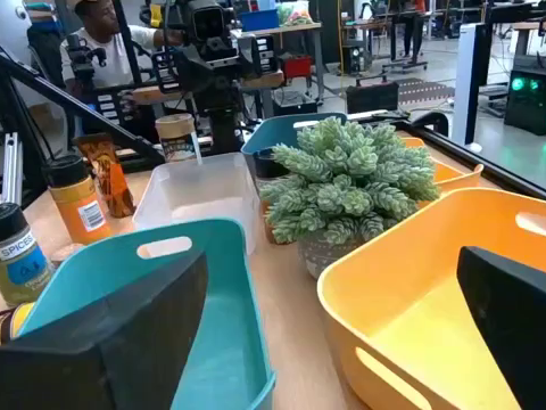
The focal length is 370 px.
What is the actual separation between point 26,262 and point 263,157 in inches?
10.27

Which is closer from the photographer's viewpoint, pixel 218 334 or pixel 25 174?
pixel 218 334

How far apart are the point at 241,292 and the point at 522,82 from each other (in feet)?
11.943

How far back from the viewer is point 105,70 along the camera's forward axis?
2.066 metres

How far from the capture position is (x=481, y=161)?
51.0cm

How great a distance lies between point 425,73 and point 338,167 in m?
5.108

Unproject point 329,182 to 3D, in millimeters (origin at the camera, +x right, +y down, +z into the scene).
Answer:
(46, -18, 298)

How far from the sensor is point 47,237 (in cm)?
52.5

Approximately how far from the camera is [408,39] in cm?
480.7

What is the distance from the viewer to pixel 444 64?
4742mm

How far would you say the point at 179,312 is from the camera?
0.289 ft

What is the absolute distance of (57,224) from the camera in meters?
0.560

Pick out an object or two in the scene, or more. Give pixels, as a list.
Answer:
- person [104,33]

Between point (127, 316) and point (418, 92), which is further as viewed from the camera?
point (418, 92)

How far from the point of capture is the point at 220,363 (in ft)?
0.912

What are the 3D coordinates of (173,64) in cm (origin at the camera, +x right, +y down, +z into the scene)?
(-13.8, -19.6, 52.1)

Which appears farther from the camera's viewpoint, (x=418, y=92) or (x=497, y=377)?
(x=418, y=92)

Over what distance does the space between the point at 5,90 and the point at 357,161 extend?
65.6cm
